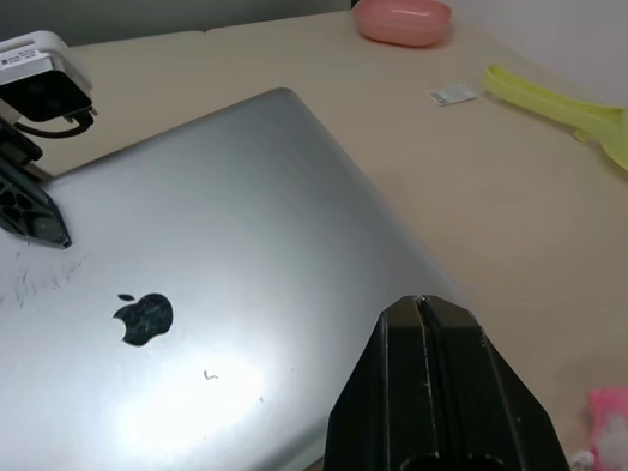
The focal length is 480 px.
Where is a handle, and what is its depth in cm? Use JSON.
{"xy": [592, 118], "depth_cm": 49.5}
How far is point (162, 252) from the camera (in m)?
0.246
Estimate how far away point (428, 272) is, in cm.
25.5
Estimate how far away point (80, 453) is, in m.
0.193
